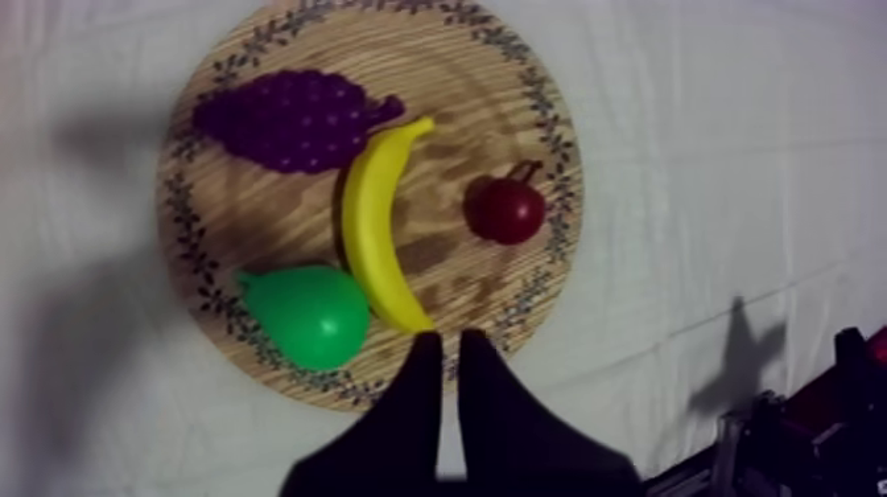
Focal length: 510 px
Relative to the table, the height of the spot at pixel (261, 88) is 1.9 in.
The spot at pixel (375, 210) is 1.6 in above the table.
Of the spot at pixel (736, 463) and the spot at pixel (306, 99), the spot at pixel (306, 99) is higher.
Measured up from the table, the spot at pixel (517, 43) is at 0.7 in.
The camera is 14.7 in above the table.
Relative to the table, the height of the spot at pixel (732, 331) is 0.0 in.
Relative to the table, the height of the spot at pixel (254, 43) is 0.6 in.
